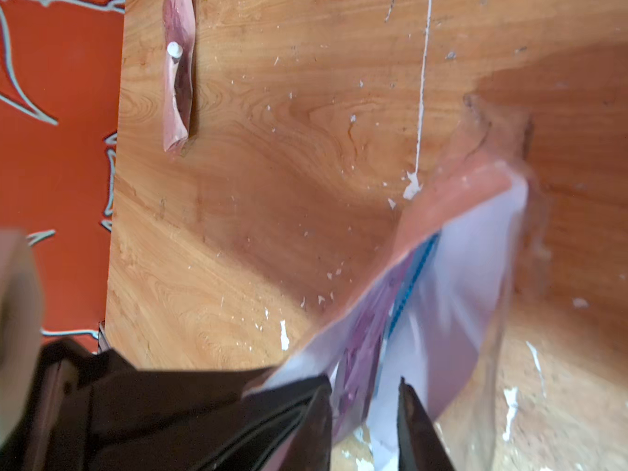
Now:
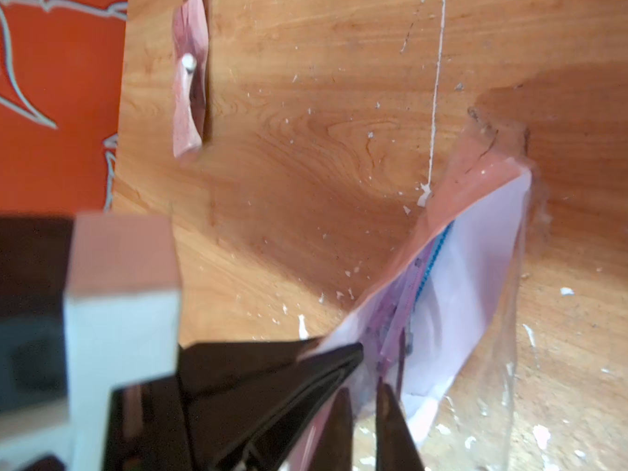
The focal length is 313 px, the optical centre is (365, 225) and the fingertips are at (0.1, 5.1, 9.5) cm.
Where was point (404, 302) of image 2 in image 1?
[377, 325]
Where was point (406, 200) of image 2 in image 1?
[391, 191]
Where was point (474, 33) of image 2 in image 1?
out of view
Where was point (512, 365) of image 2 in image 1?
[513, 392]
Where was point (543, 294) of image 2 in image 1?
[551, 305]
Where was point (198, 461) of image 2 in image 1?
out of view
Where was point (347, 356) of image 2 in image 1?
[306, 391]
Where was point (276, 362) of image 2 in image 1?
[215, 399]
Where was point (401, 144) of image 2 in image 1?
[386, 127]
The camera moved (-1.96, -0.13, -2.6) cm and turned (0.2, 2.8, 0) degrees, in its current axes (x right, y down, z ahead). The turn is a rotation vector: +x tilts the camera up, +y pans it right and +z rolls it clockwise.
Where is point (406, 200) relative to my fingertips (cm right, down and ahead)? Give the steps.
Same point in image 1: (391, 191)
Lens distortion: small
With the camera's turn undone = (391, 191) rotated by (-0.2, -2.8, 0) degrees = (376, 192)
Parallax in x = 376 - 406 = -30 px
Pixels from centre = 376 - 365 = 11 px
Depth = (focal length * move right - pixels from centre * move ahead) / parallax = (313 * (-1.96) - 11 * (-2.6)) / (-30) = (-613.48 - (-28.6)) / (-30) = -584.88 / (-30) = 19.5 cm
Right of the camera = (x - centre x) * depth / focal length = (406 - 365) * 19.5 / 313 = 2.6 cm
Down from the camera = (y - centre y) * depth / focal length = (200 - 225) * 19.5 / 313 = -1.6 cm
Offset = (right, down, depth) - fingertips = (2.6, -1.6, 19.5) - (0.1, 5.1, 9.5) = (2.5, -6.7, 10.0) cm
If I closed now, would that point be between the fingertips? no
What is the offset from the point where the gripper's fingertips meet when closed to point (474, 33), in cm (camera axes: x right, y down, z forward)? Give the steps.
Same point in image 1: out of view, so can't triangulate
Depth by eye: about 17.0 cm
Right of the camera: about 5.9 cm
Down from the camera: about -9.7 cm
Offset = (right, down, depth) - fingertips = (5.9, -9.7, 17.0) - (0.1, 5.1, 9.5) = (5.8, -14.8, 7.5) cm
If I closed now, would that point be between the fingertips? no
